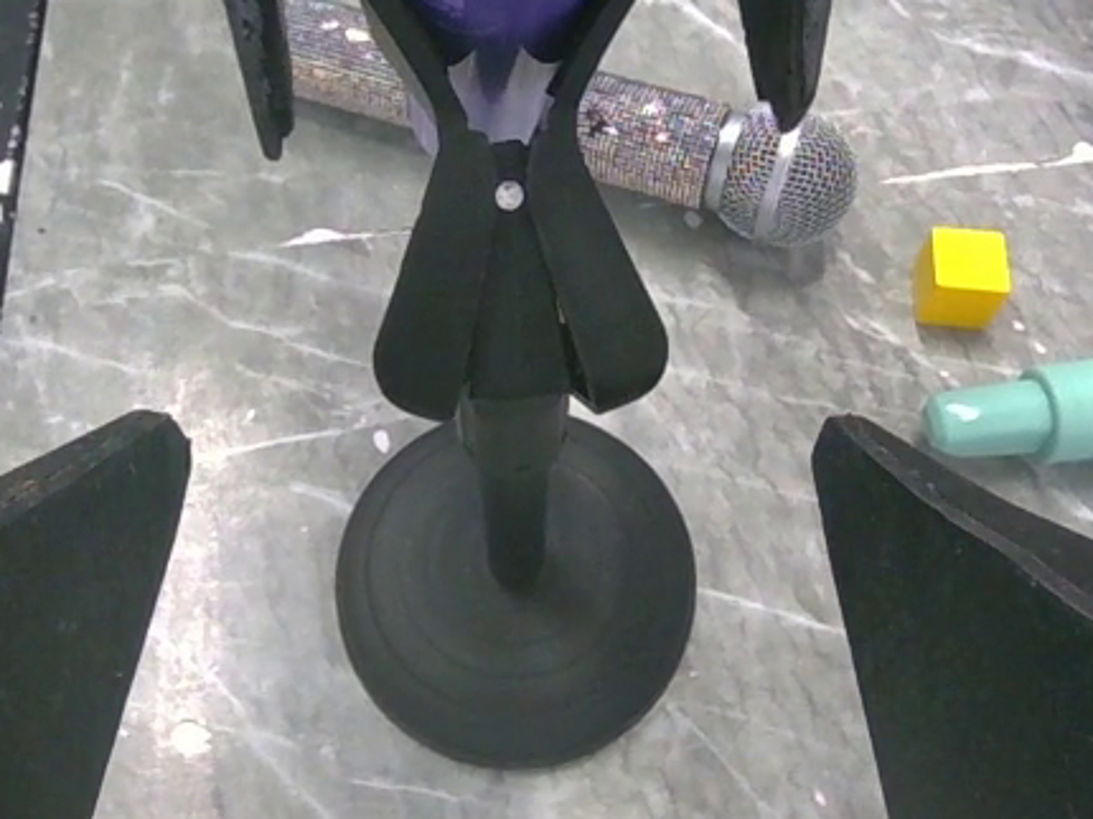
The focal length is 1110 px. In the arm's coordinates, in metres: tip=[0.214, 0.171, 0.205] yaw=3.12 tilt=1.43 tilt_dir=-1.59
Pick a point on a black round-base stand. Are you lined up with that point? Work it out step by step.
Black round-base stand: at (517, 672)
Where the gripper would land if lowered straight down: (514, 735)
Offset right in the picture ~ 0.001 m
Offset up in the picture ~ 0.017 m
Picture right, in the arm's axes = (cos(yaw), sin(yaw)) = (cos(3.12), sin(3.12)) = (-1.000, 0.022)
Picture up, in the arm's axes = (-sin(yaw), cos(yaw)) = (-0.022, -1.000)
Move = offset right * picture right + offset up * picture up = 0.001 * (-1.000, 0.022) + 0.017 * (-0.022, -1.000) = (-0.001, -0.017) m
Target = tip + move = (0.214, 0.171) + (-0.001, -0.017) = (0.213, 0.154) m
Length of the move = sqrt((-0.001)**2 + (-0.017)**2) = 0.017 m
Lined up (within 0.02 m)? 0.017 < 0.02, so yes
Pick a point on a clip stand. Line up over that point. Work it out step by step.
Clip stand: at (517, 545)
Where the gripper would land if lowered straight down: (514, 735)
Offset right in the picture ~ 0.001 m
Offset up in the picture ~ 0.044 m
Picture right, in the arm's axes = (cos(yaw), sin(yaw)) = (cos(3.12), sin(3.12)) = (-1.000, 0.022)
Picture up, in the arm's axes = (-sin(yaw), cos(yaw)) = (-0.022, -1.000)
Move = offset right * picture right + offset up * picture up = 0.001 * (-1.000, 0.022) + 0.044 * (-0.022, -1.000) = (-0.002, -0.044) m
Target = tip + move = (0.214, 0.171) + (-0.002, -0.044) = (0.212, 0.127) m
Length of the move = sqrt((-0.002)**2 + (-0.044)**2) = 0.044 m
Lined up before moving (within 0.02 m)? 0.044 >= 0.02, so no
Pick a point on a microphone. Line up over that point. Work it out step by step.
Microphone: at (674, 146)
Where the gripper would land if lowered straight down: (514, 735)
Offset right in the picture ~ 0.054 m
Offset up in the picture ~ 0.187 m
Picture right, in the arm's axes = (cos(yaw), sin(yaw)) = (cos(3.12), sin(3.12)) = (-1.000, 0.022)
Picture up, in the arm's axes = (-sin(yaw), cos(yaw)) = (-0.022, -1.000)
Move = offset right * picture right + offset up * picture up = 0.054 * (-1.000, 0.022) + 0.187 * (-0.022, -1.000) = (-0.058, -0.186) m
Target = tip + move = (0.214, 0.171) + (-0.058, -0.186) = (0.156, -0.015) m
Length of the move = sqrt((-0.058)**2 + (-0.186)**2) = 0.195 m
Lined up before moving (within 0.02 m)? 0.195 >= 0.02, so no
